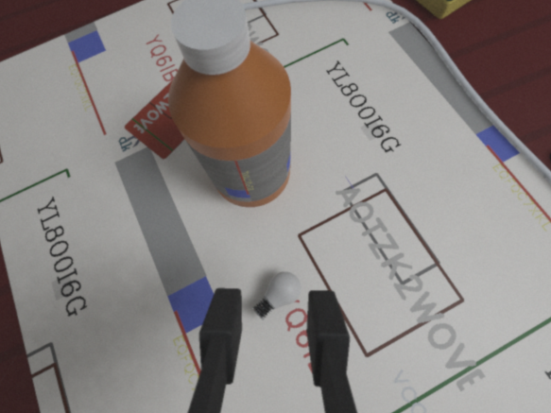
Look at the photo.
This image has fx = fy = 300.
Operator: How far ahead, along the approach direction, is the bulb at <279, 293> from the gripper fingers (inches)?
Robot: 2.7 inches
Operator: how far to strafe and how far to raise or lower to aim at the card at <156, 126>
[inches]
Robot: left 4.3 inches, up 2.9 inches
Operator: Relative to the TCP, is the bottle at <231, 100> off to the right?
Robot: no
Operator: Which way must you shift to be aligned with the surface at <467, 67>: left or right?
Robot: right
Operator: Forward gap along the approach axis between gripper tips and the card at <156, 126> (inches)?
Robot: 6.7 inches
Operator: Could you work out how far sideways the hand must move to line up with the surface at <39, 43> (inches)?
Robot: left 9.8 inches
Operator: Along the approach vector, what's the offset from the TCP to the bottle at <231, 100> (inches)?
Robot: 1.4 inches
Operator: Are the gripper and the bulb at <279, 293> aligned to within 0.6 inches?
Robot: no
